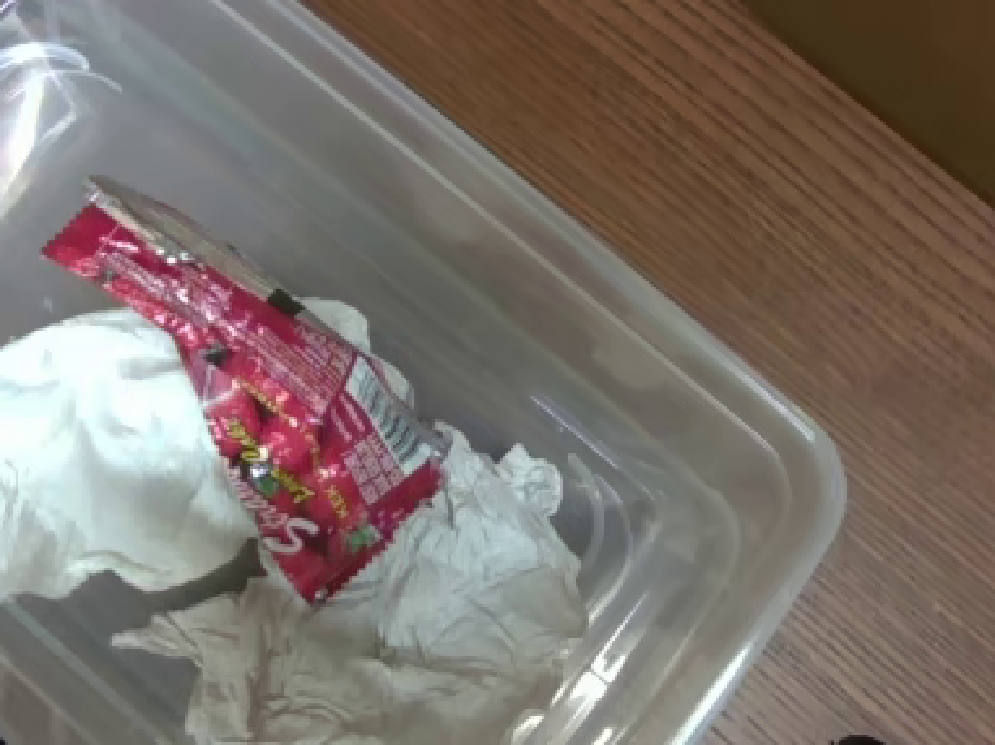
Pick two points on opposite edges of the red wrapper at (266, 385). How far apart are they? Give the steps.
Real size ≈ 12.4 cm
Edge pixels: (118, 194), (386, 540)
Apparent size = √((386 − 118)² + (540 − 194)²) = 438 px
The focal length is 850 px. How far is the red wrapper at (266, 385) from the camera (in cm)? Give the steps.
Depth = focal length × real size / apparent size = 850 × 12.4 / 438 = 24.1 cm
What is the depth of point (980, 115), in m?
0.279
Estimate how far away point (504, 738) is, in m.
0.267
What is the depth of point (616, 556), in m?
0.281
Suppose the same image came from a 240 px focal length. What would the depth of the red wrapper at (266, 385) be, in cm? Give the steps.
Depth = focal length × real size / apparent size = 240 × 12.4 / 438 = 6.8 cm
